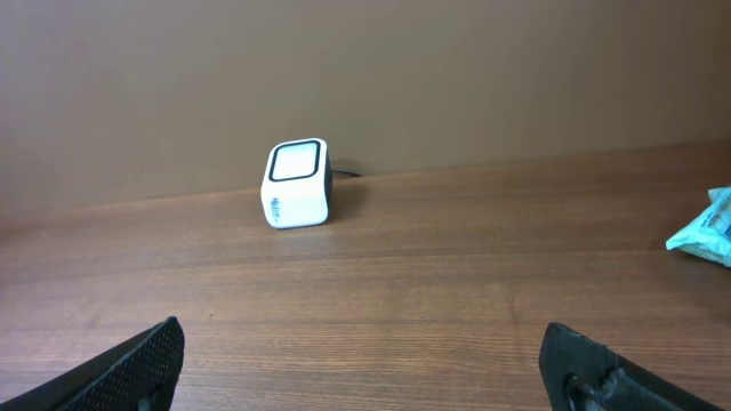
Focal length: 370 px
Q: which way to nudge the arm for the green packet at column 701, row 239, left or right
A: Right
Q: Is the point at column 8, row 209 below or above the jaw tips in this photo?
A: Above
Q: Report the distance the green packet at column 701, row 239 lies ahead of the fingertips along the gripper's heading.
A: ~22.1 centimetres
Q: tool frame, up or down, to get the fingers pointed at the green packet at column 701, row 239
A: Down
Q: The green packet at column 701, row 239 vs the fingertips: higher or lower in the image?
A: Higher
